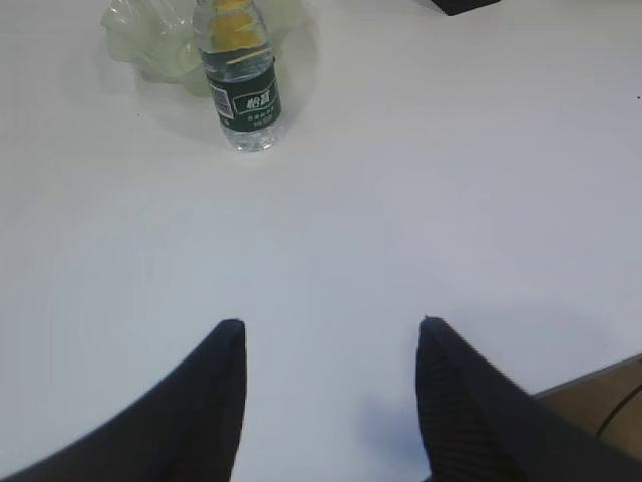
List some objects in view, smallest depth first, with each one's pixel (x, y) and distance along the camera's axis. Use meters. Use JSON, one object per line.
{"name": "clear plastic water bottle", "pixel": [232, 38], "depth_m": 0.382}
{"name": "pale green plastic bag", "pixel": [155, 36], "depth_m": 0.574}

